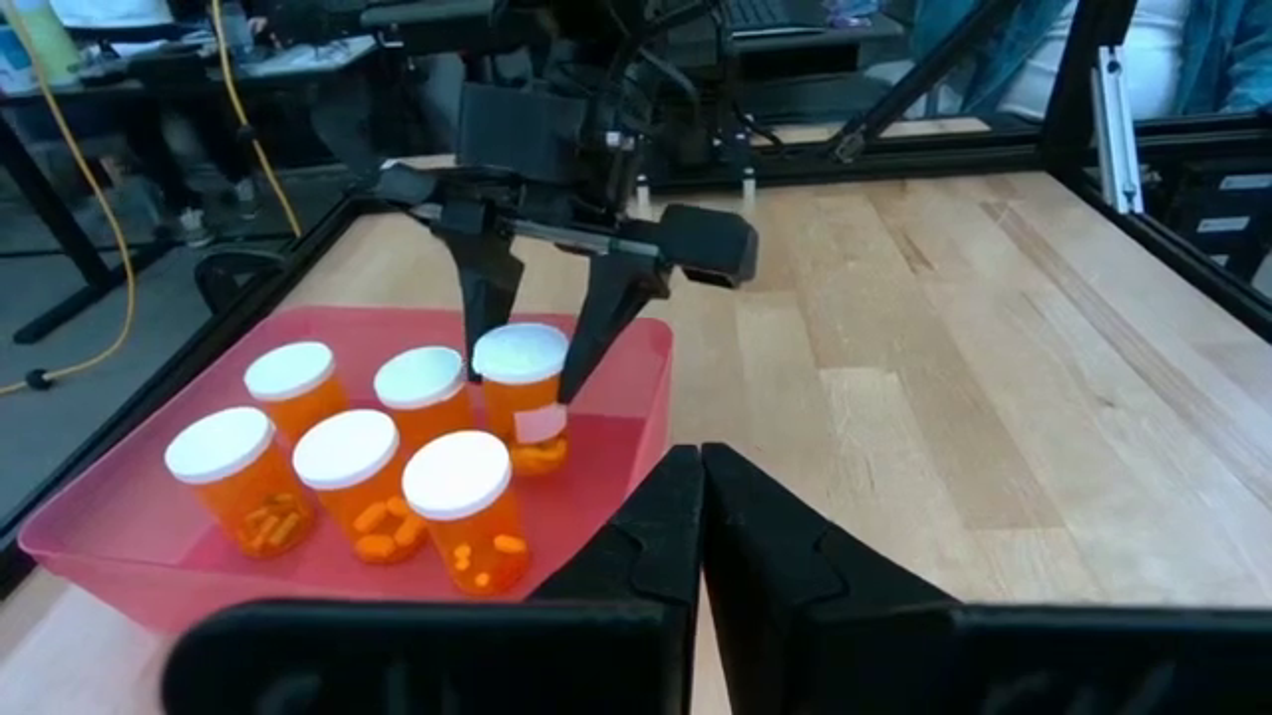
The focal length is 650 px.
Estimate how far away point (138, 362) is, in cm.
187.8
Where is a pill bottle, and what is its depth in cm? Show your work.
Position in the image: (223, 455)
Edges: (197, 422), (303, 536)
Size in pixels = sqrt((303 - 197)^2 + (536 - 422)^2) = 156 px
True size ≈ 7.7 cm
Depth = focal length * true size / size in pixels = 650 * 7.7 / 156 = 32.1 cm
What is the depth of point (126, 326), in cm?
204.6
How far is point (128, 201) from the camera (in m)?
2.561
